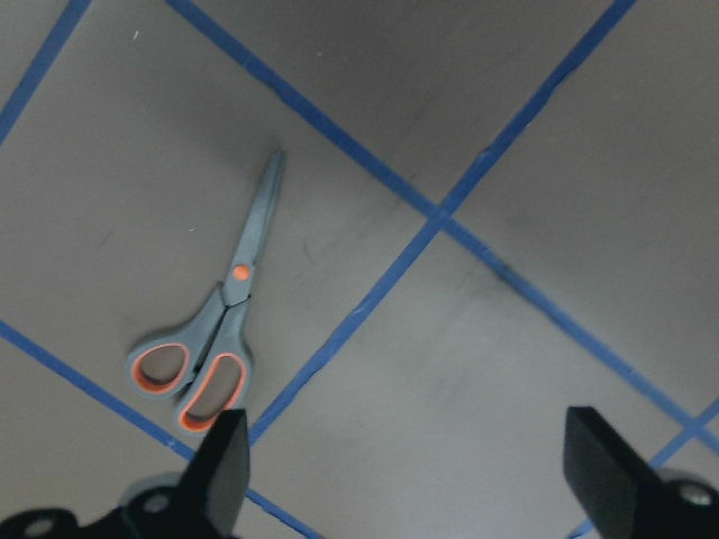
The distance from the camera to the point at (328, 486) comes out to 14.1 inches.
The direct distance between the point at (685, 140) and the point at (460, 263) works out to 6.1 inches.
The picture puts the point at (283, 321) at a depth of 12.9 inches.
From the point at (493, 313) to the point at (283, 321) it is 5.2 inches.
